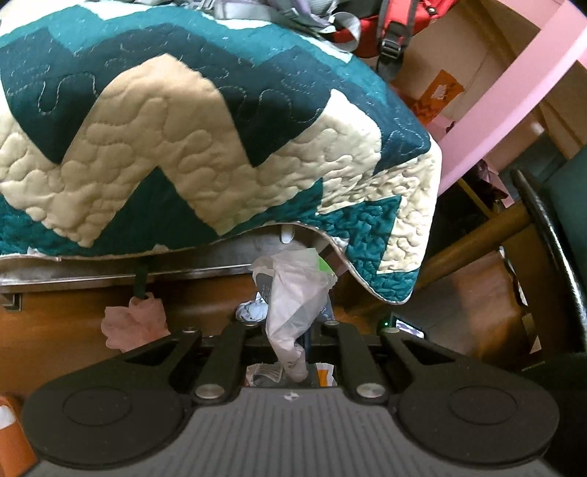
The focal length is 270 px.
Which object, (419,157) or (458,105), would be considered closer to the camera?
(419,157)

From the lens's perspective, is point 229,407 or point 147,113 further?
point 147,113

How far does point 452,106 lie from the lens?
2.809 feet

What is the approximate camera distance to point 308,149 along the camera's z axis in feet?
0.673

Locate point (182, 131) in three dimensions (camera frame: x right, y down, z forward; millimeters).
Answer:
(-67, -70, 151)

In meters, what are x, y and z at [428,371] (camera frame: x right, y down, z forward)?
(0.038, 0.035, 0.063)

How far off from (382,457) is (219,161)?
18.7 cm

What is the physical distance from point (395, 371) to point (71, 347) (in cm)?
46.2

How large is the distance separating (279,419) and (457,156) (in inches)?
15.70

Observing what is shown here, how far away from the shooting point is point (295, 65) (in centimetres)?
21.6

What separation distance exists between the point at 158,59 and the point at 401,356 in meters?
0.209

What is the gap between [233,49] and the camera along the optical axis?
18.6 centimetres

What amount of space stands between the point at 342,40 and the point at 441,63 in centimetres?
62.9

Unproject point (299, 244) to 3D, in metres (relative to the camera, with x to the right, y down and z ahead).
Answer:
(0.014, 0.000, 0.459)

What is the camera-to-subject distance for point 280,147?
0.193m

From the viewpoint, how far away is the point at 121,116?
4.87 inches

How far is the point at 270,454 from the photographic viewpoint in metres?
0.040

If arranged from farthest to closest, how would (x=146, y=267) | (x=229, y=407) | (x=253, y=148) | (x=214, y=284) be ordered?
(x=214, y=284) > (x=146, y=267) > (x=253, y=148) > (x=229, y=407)

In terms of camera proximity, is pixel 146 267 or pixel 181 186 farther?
pixel 146 267

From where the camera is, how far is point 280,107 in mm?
168

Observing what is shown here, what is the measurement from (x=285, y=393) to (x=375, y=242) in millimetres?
329

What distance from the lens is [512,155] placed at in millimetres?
1050

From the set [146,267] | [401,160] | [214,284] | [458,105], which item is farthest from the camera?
[458,105]
